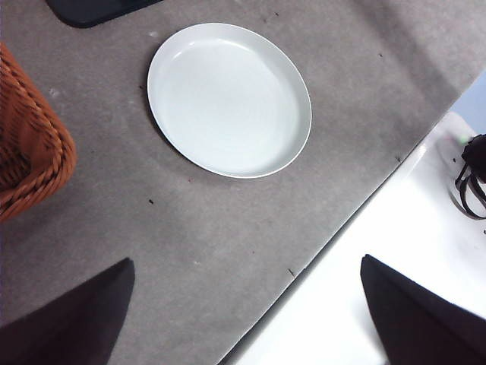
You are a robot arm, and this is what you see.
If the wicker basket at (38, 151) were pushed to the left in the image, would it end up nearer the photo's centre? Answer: No.
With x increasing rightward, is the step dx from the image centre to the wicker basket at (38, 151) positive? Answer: No.
